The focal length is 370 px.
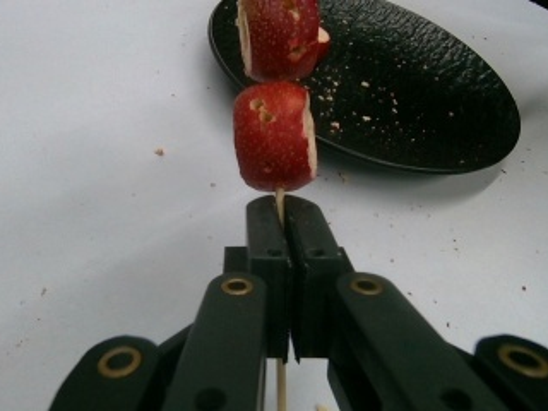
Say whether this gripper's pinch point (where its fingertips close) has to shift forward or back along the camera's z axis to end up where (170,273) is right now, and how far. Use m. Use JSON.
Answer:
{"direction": "forward", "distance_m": 0.031}

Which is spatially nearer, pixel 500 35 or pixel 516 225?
pixel 516 225

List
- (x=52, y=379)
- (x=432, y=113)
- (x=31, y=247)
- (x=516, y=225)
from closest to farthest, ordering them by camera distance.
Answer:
(x=52, y=379) < (x=31, y=247) < (x=516, y=225) < (x=432, y=113)

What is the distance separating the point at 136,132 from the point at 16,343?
0.111m

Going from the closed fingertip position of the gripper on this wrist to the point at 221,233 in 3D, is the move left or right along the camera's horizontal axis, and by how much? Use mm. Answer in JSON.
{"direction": "left", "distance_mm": 23}

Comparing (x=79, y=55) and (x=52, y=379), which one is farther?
(x=79, y=55)

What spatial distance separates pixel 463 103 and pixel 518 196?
0.072m

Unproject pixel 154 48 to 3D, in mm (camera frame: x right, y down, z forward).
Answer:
(-78, -102, 236)

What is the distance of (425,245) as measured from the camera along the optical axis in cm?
19.0

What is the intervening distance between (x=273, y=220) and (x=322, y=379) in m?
0.073

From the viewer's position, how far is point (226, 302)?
6.7 cm

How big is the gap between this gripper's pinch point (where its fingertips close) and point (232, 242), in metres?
0.052

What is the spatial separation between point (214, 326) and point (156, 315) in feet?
0.270

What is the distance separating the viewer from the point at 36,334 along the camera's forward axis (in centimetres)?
11.8

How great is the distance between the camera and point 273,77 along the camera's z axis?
9.1 cm

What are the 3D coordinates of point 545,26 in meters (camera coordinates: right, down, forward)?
(0.305, -0.202, 0.446)

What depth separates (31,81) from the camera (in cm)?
19.0

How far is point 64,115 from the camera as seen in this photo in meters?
0.181

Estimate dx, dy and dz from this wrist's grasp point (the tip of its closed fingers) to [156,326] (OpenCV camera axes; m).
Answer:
(-0.042, 0.036, 0.017)

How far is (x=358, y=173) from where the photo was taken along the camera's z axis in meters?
0.210

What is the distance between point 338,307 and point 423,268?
124 millimetres

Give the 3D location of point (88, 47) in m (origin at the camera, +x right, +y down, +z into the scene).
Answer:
(-0.115, -0.098, 0.220)

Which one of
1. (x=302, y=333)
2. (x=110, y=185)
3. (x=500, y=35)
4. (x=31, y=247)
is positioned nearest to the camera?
(x=302, y=333)

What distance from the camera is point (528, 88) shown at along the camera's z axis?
336 mm

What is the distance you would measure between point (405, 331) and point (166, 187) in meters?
0.133

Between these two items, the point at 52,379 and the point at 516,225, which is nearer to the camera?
the point at 52,379

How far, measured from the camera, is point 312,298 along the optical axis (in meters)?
0.079
